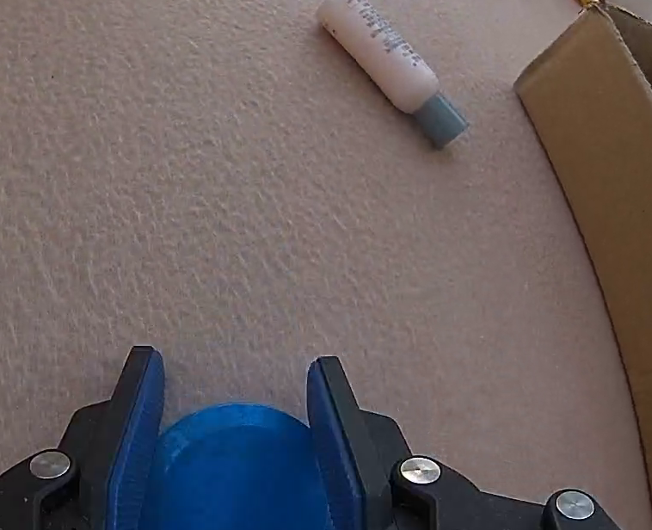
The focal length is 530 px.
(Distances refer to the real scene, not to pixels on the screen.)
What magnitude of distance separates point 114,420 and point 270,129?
4.32 inches

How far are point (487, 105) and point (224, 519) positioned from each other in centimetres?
20.1

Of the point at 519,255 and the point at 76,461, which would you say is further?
the point at 519,255

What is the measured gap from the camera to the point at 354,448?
8.7 centimetres

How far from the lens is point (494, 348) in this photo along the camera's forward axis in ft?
0.576

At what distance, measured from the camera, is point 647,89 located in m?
0.176

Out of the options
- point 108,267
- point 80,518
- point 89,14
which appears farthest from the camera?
point 89,14

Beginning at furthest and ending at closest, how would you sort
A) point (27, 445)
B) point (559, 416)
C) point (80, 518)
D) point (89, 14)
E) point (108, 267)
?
point (559, 416)
point (89, 14)
point (108, 267)
point (27, 445)
point (80, 518)

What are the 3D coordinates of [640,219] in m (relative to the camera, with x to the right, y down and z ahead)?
(0.132, -0.016, 0.191)

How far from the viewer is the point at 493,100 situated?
0.231m

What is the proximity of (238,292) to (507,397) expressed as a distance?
0.099 m

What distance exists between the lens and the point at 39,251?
120 mm

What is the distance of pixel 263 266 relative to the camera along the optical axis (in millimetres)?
148

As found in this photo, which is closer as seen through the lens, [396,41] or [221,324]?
[221,324]

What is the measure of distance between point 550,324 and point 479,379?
0.047 metres

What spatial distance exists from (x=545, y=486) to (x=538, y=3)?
0.298 metres

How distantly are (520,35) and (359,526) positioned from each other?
11.21 inches

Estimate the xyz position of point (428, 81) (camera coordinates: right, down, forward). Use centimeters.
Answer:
(4.0, -6.7, 18.6)

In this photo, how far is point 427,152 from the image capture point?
0.195 m

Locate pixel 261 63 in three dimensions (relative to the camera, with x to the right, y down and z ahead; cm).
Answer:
(-2.1, -7.1, 17.6)

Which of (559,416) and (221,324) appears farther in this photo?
(559,416)

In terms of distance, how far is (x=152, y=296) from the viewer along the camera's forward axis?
13.0 centimetres

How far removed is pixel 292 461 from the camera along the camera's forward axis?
0.112 meters
